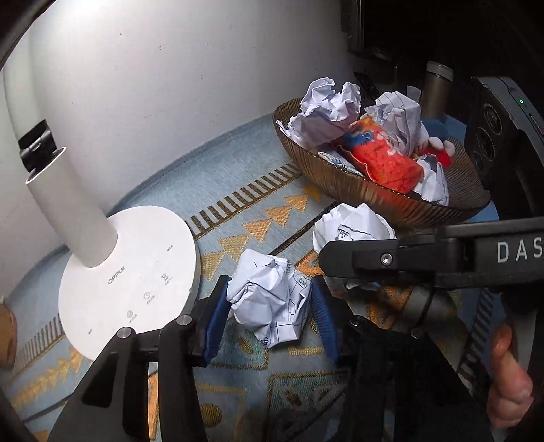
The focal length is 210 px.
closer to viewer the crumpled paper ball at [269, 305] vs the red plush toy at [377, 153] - The crumpled paper ball.
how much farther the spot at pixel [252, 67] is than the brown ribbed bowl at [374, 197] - 10 centimeters.
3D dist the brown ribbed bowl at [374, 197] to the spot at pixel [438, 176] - 9 centimeters.
